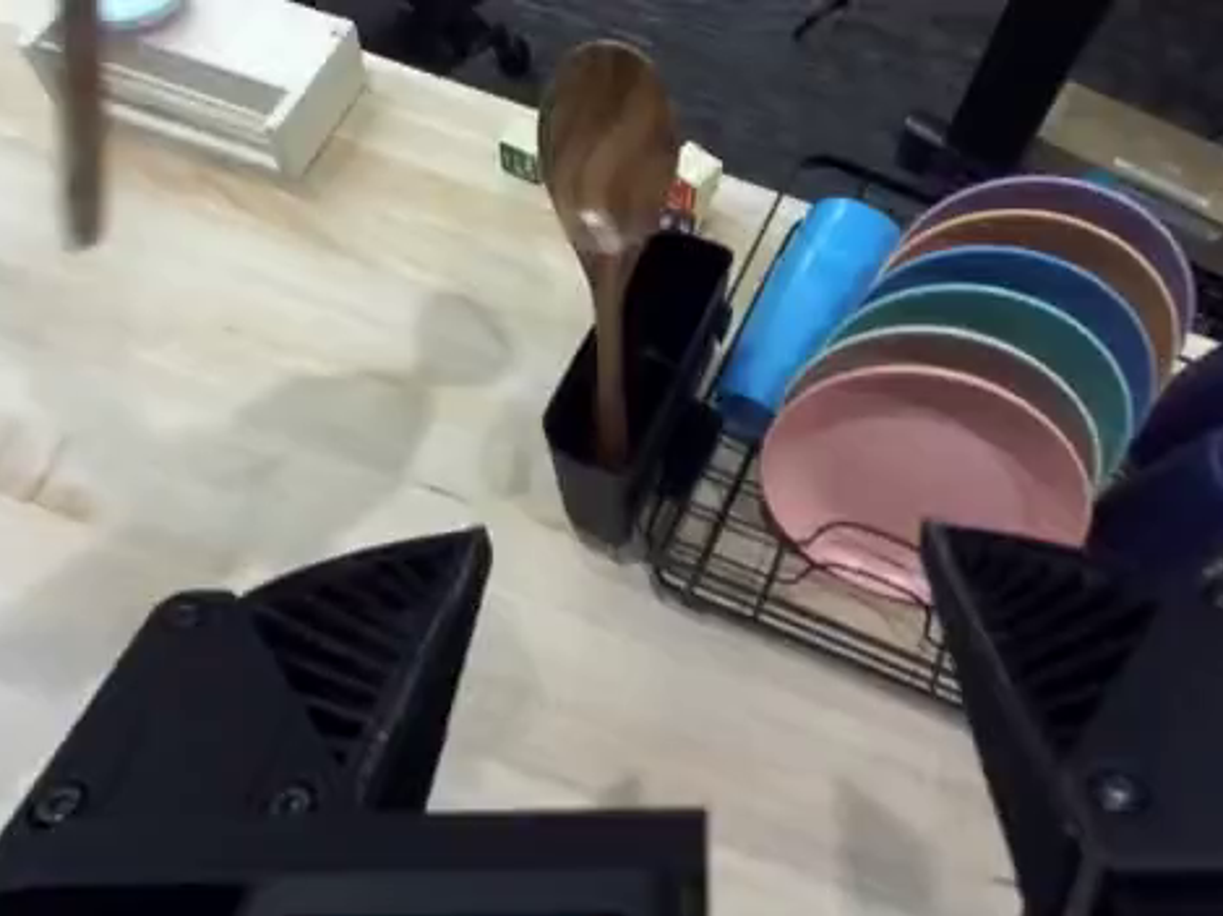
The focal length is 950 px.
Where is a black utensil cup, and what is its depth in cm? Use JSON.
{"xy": [676, 314], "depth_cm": 57.3}
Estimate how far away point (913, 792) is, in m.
0.531
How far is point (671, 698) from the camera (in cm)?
53.8
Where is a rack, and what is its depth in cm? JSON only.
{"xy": [728, 570], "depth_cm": 57.8}
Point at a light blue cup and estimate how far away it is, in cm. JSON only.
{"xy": [846, 238], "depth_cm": 58.4}
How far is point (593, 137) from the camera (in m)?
0.459
